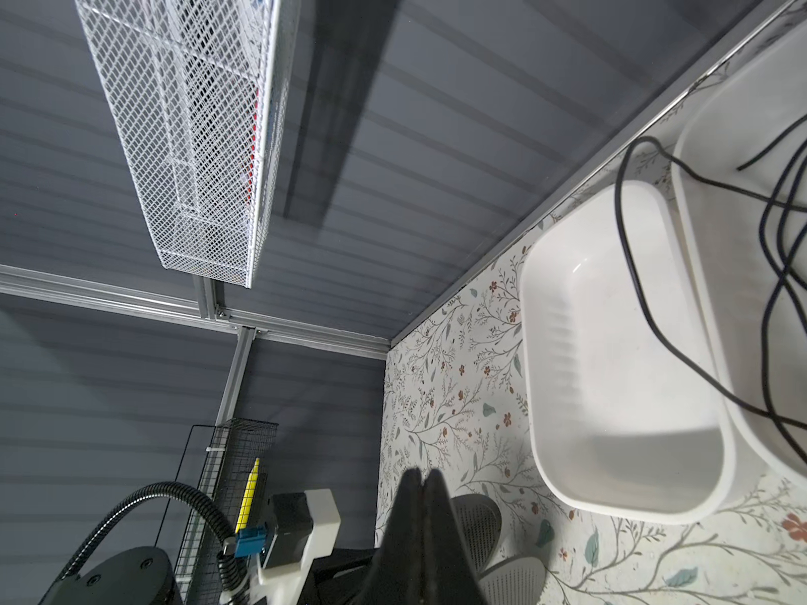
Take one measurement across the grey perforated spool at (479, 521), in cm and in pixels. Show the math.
Actual span ≈ 6.9 cm
Endpoints: (470, 494), (491, 555)
Span in pixels = sqrt((491 - 470)^2 + (555 - 494)^2) = 65 px
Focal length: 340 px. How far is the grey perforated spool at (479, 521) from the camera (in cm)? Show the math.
Distance = focal length * actual span / span in pixels = 340 * 6.9 / 65 = 36.1 cm
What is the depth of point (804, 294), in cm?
21.8
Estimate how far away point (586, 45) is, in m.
0.331
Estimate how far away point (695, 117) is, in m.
0.244
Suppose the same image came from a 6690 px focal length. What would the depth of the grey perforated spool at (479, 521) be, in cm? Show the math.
Distance = focal length * actual span / span in pixels = 6690 * 6.9 / 65 = 710.2 cm
